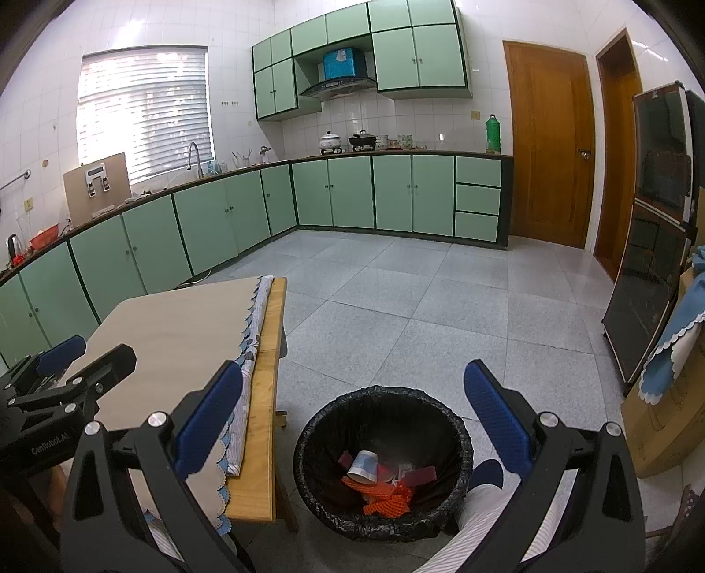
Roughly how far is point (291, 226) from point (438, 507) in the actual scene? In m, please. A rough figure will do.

Roughly 2.8 meters in a straight line.

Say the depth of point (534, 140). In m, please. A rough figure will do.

About 1.8 meters from the camera.

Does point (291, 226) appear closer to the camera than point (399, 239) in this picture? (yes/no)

No

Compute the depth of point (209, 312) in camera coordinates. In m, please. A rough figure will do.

Maybe 0.5 meters.

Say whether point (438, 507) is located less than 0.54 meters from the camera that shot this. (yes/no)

Yes

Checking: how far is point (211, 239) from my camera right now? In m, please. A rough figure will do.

Its depth is about 1.9 meters.

